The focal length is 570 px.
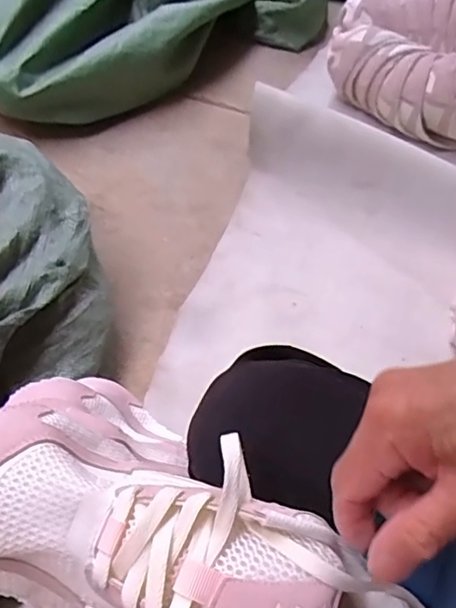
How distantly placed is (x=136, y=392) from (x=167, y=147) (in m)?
0.55

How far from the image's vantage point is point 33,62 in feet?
3.83

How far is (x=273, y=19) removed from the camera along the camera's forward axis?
4.478ft

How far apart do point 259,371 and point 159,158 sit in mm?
904

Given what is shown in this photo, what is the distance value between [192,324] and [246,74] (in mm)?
695

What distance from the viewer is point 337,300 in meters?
0.94

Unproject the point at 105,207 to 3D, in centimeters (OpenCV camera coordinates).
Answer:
(-21.9, -16.5, 107.4)

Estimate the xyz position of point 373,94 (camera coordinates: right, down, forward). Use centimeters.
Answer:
(28.0, -39.0, 116.2)

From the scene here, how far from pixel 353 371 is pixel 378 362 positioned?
0.129 feet

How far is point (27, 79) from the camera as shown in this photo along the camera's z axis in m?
1.11

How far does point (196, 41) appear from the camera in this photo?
49.40 inches

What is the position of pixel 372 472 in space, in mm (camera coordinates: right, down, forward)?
(61, 71, 230)

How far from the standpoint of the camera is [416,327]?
903mm

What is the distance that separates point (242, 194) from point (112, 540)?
2.838 feet

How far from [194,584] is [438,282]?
0.81 metres

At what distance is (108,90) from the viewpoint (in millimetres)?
1180

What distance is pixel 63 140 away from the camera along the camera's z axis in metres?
1.22

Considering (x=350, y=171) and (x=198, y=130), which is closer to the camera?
(x=350, y=171)

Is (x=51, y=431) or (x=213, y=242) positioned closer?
(x=51, y=431)

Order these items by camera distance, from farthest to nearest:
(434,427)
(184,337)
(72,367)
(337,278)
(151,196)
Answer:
(151,196) → (337,278) → (184,337) → (72,367) → (434,427)

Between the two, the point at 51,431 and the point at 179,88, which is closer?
the point at 51,431

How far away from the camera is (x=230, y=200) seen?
106.8 centimetres

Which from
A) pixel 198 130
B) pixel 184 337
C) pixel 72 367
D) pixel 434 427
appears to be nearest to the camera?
pixel 434 427
